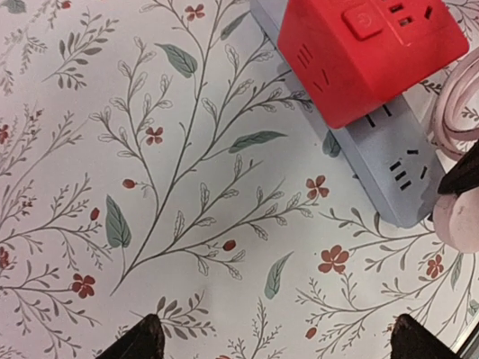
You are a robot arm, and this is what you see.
Suppose a depth sensor read the grey power strip as exactly as far away as the red cube plug, and the reading for the red cube plug was accurate. Was the reading for the grey power strip too low or too high? Answer: too low
To set a cup down right next to the grey power strip, which side of the image should it go on, left or right? Answer: right
On a centred gripper, which side is a bumper pad against the red cube plug least needed, left or right? Answer: left
